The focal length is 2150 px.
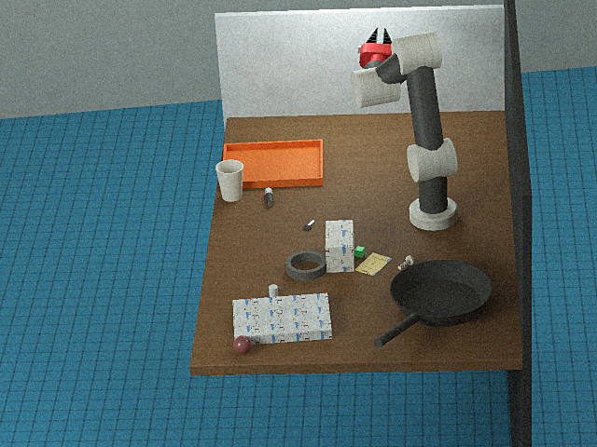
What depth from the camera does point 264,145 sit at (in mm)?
5673

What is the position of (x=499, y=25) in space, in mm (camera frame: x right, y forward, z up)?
(529, 5656, 522)

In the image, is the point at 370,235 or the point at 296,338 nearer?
the point at 296,338

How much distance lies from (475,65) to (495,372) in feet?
3.128

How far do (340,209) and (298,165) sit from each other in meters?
0.250

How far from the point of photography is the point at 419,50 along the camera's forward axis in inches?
203.13

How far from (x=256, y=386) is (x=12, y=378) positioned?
718 millimetres

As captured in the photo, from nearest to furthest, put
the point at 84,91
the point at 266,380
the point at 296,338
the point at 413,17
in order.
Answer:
1. the point at 296,338
2. the point at 413,17
3. the point at 266,380
4. the point at 84,91

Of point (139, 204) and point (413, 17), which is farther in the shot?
point (139, 204)

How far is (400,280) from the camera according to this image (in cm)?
506.1

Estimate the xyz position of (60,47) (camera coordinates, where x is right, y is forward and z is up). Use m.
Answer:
(-0.828, 7.459, 0.614)

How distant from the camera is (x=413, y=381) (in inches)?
241.48

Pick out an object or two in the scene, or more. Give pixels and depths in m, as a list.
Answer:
- pan (437, 295): 5.048 m
- ball (242, 345): 4.871 m

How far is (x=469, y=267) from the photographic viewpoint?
5.077 meters

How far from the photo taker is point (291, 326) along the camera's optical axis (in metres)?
4.939

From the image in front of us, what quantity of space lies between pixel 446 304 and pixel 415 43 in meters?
0.643

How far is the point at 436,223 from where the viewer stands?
528.2cm

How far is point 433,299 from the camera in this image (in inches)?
198.27
